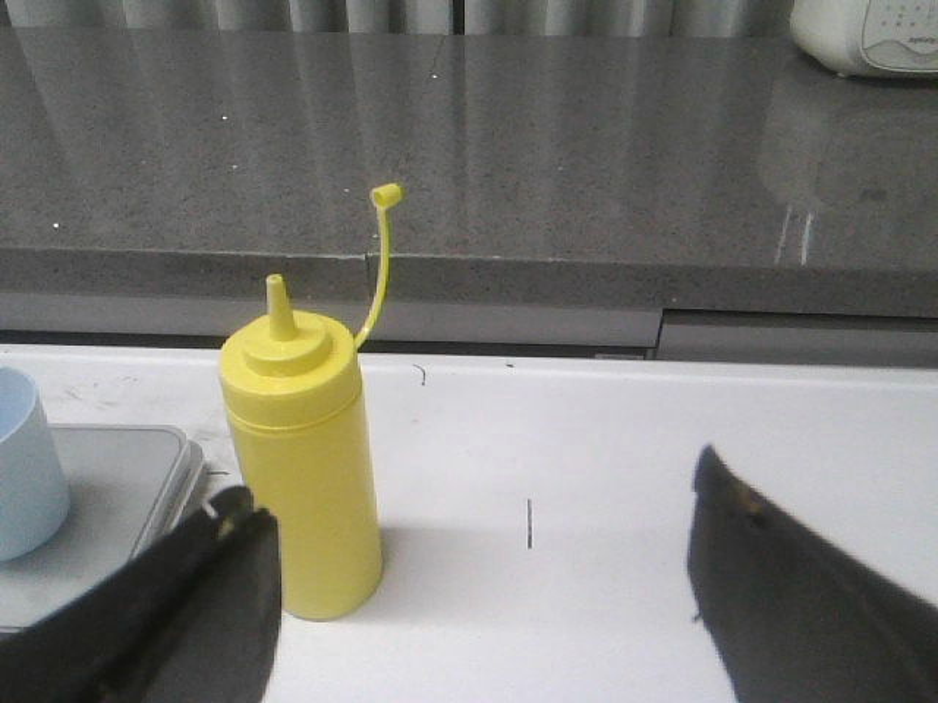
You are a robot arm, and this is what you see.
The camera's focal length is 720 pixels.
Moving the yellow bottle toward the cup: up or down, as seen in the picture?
down

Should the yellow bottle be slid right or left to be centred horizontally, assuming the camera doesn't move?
right

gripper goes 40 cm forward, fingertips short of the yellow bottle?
no

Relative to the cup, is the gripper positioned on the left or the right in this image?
right

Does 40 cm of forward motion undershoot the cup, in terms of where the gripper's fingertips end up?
no

